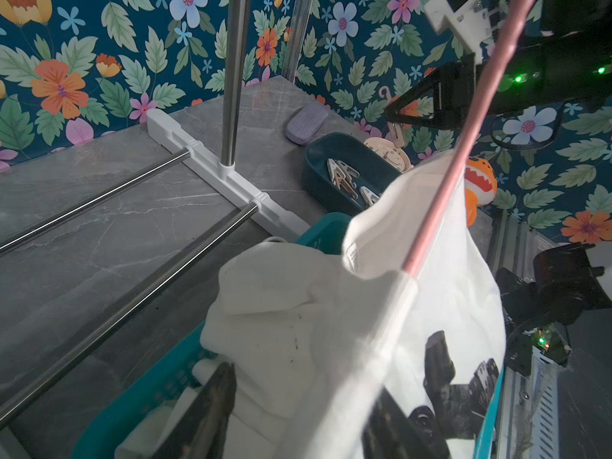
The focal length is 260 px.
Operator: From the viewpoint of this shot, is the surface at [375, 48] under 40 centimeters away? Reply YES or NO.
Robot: NO
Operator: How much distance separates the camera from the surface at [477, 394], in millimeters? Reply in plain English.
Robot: The surface at [477, 394] sits 225 millimeters from the camera.
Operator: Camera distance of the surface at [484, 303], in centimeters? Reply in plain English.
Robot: The camera is separated from the surface at [484, 303] by 23.9 centimeters.
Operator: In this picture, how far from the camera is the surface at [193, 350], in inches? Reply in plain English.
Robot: The surface at [193, 350] appears at a camera distance of 8.5 inches.
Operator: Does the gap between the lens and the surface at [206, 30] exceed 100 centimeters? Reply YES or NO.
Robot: NO
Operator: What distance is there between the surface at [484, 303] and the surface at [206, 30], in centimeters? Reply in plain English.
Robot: The surface at [484, 303] and the surface at [206, 30] sit about 65.9 centimeters from each other.
